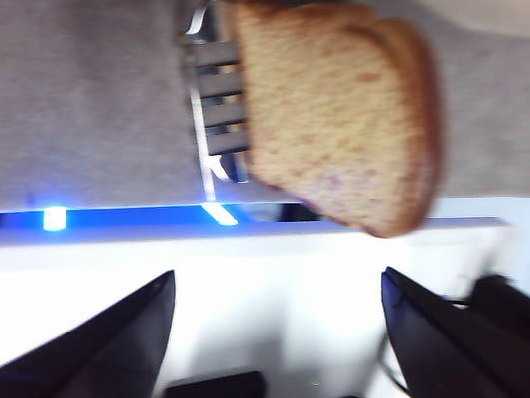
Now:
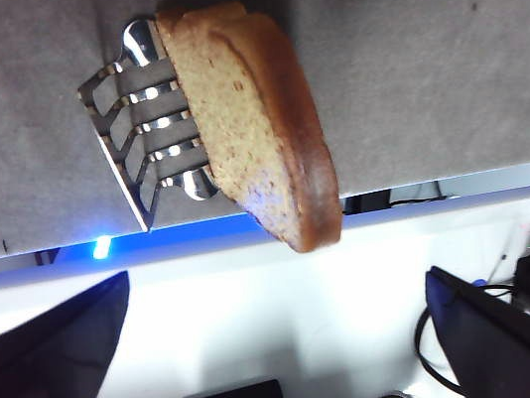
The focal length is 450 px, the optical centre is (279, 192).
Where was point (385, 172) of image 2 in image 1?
hidden
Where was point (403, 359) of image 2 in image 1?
[366, 363]
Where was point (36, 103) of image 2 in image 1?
[102, 58]
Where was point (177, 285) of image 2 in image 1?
[187, 266]
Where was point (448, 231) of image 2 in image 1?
[424, 247]
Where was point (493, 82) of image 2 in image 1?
[485, 121]
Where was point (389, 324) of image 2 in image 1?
[362, 327]
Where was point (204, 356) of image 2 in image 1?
[196, 342]
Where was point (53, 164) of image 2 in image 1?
[102, 123]
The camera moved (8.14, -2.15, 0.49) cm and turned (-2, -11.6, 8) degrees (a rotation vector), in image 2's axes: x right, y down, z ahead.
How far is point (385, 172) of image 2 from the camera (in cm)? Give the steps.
Same point in image 1: hidden, so can't triangulate
Depth ≈ 34.4 cm
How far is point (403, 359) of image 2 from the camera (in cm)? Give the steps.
Same point in image 1: (366, 363)
Lens distortion: small
With the camera's turn undone = (366, 363) rotated by (2, 11.6, -8) degrees = (488, 335)
Shift in x = 488 - 403 = 85 px
Pixels from centre = 488 - 279 = 209 px
Depth = (focal length * move right - pixels from centre * move ahead) / shift = (450 * 8.14 - 209 * 0.49) / 85 = (3663 - 102.41) / 85 = 3560.59 / 85 = 41.9 cm
